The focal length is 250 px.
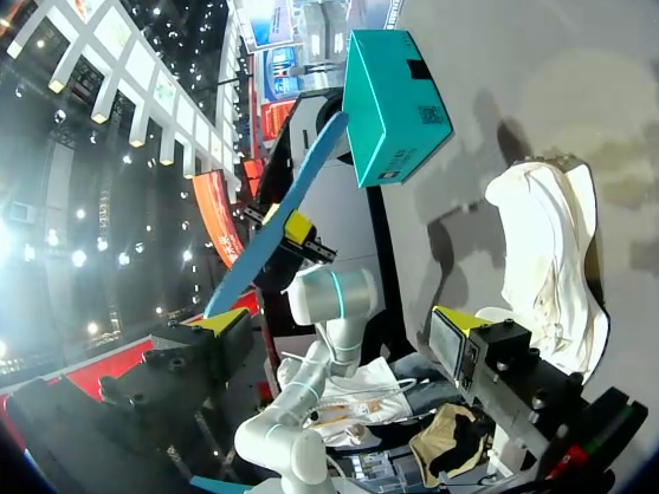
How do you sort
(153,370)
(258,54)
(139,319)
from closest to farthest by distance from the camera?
(153,370) < (139,319) < (258,54)

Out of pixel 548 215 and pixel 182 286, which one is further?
pixel 182 286

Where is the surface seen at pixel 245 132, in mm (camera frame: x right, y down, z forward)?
(-2560, -3363, 6668)

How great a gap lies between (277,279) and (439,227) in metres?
0.416

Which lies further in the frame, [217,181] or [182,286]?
[217,181]

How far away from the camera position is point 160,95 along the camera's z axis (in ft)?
15.090

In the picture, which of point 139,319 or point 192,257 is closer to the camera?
point 139,319

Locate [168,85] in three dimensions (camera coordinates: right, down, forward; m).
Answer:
(-4.554, -4.296, 4.796)

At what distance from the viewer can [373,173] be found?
0.611 m

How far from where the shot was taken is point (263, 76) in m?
6.057

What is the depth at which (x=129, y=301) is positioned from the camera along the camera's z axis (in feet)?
13.063

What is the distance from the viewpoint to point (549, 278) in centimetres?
14.6

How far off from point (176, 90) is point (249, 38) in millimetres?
2673

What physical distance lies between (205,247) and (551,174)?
24.308 feet

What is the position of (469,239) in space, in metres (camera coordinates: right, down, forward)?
(0.274, -0.010, 0.440)

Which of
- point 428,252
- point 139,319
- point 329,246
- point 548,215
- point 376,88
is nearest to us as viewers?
point 548,215

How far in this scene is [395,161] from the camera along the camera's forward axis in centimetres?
54.5

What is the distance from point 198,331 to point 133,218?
6.068m

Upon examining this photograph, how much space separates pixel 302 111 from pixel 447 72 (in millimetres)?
2793

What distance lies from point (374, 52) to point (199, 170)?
7.348 metres

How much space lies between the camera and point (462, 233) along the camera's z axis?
18.27 inches

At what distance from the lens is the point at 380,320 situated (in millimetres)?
2621

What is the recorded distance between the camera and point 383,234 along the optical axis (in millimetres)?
2696
